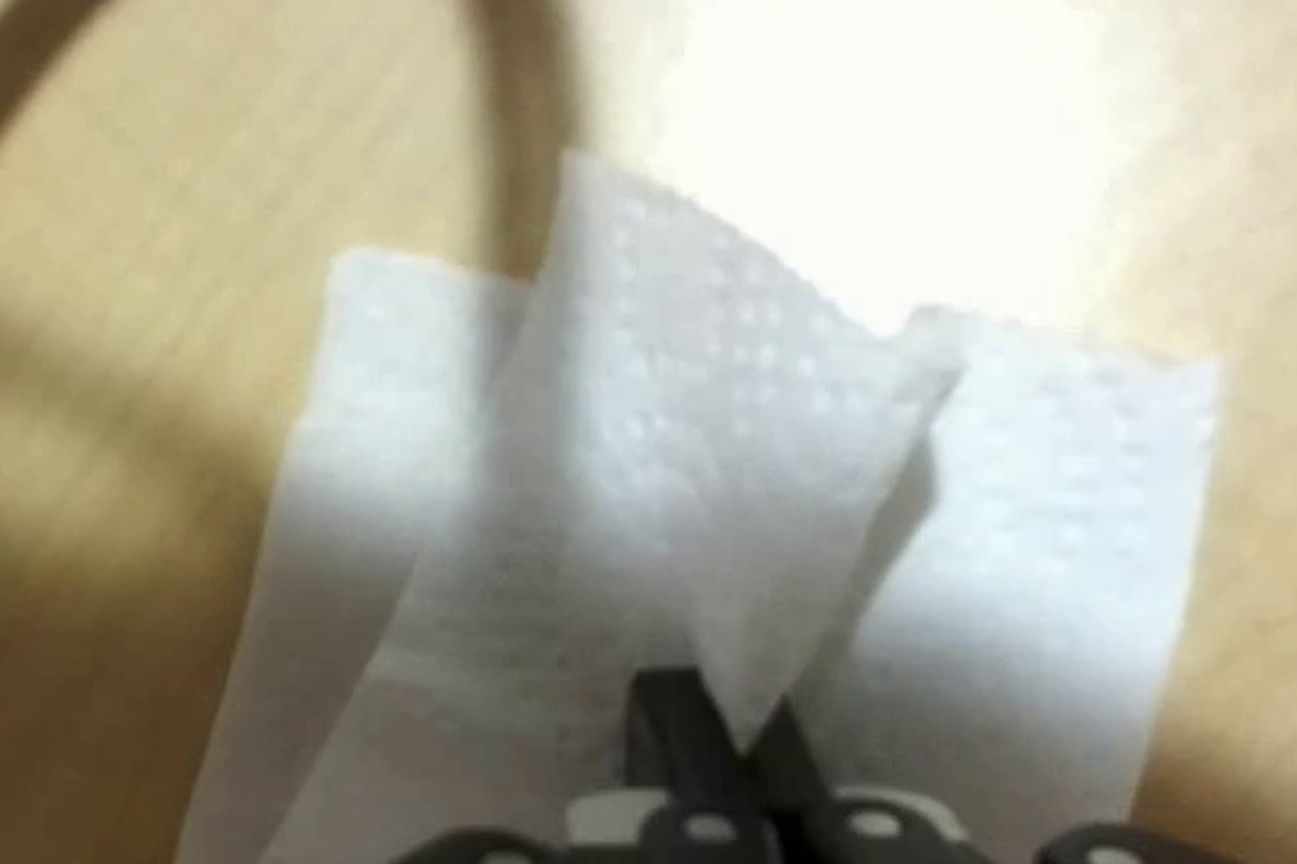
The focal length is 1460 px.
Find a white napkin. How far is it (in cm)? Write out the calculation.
Position in the image: (617, 479)
Opposite edges: (262, 549), (1135, 784)
Apparent span = √((1135 − 262)² + (784 − 549)²) = 904 px
Actual span ≈ 10.9 cm
Distance from the camera = focal length × actual span / apparent span = 1460 × 10.9 / 904 = 17.6 cm
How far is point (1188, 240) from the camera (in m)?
0.16
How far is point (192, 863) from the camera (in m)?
0.20
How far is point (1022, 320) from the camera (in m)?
0.17
